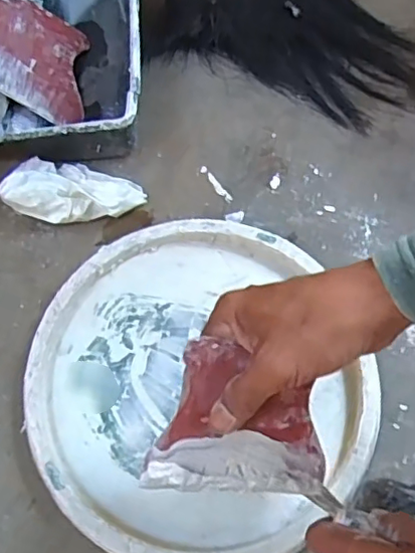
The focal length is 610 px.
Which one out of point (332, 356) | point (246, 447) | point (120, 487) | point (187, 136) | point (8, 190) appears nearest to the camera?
point (332, 356)

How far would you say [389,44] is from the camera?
68.2 cm

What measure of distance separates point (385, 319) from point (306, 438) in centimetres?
11.3

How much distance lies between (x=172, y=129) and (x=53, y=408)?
311 millimetres

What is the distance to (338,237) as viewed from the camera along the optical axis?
1.952ft

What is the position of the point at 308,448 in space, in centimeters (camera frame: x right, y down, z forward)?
(6.6, 11.3, 40.6)

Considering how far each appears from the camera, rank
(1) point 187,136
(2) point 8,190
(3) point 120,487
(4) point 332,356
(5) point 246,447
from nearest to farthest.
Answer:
(4) point 332,356 < (5) point 246,447 < (3) point 120,487 < (2) point 8,190 < (1) point 187,136

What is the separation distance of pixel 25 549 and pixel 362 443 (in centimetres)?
28.5

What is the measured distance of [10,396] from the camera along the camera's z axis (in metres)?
0.536

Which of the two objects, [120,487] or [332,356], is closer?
[332,356]

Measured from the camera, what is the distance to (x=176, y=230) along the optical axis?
574 mm

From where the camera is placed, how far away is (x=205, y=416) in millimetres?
384

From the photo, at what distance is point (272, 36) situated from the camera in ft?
2.204

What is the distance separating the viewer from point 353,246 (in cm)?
59.2

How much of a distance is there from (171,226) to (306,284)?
9.68 inches

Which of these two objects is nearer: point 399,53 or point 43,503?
point 43,503

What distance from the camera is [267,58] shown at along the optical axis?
2.205 ft

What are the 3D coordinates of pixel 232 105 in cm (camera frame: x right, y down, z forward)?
(2.7, -18.6, 65.6)

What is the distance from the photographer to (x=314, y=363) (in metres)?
0.337

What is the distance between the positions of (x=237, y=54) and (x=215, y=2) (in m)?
0.059

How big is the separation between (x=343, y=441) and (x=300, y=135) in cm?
31.1

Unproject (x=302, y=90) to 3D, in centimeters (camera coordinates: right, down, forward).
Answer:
(10.4, -20.2, 66.1)

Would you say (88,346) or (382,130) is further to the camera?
(382,130)
